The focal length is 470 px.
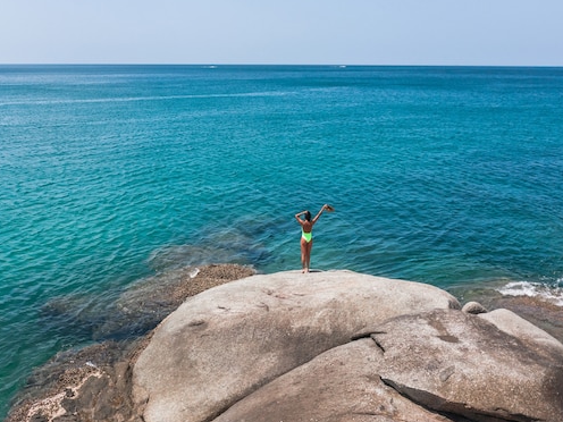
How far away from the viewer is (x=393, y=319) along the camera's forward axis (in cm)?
1614

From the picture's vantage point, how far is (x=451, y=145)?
7087 centimetres

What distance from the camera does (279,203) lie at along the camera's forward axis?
43.7 meters

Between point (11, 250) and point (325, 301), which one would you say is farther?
point (11, 250)

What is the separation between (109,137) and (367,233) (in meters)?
51.4

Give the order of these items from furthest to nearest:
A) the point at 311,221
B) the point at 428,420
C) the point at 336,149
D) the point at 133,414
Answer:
1. the point at 336,149
2. the point at 311,221
3. the point at 133,414
4. the point at 428,420

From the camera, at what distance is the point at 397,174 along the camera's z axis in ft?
179

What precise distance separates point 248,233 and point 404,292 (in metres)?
19.6

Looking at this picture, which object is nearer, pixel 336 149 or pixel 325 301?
pixel 325 301

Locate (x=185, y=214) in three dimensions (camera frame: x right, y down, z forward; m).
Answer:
(-8.38, 0.34, 40.21)

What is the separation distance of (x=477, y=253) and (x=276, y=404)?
2477 centimetres

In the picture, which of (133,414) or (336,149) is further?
(336,149)

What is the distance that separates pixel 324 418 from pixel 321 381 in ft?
5.02

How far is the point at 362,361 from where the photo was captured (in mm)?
14477

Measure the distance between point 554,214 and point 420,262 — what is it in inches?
658

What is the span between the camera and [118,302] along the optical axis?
2635 cm

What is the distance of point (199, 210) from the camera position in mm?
41385

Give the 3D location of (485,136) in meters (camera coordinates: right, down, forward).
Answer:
(33.73, -12.37, 78.98)

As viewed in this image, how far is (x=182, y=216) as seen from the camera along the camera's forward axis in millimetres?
39919

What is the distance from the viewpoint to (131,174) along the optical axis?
51.9 metres

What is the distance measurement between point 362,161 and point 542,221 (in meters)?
24.4

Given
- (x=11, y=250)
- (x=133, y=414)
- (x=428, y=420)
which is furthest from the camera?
(x=11, y=250)

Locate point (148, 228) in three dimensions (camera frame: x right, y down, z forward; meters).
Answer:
(-10.72, 1.41, 36.88)
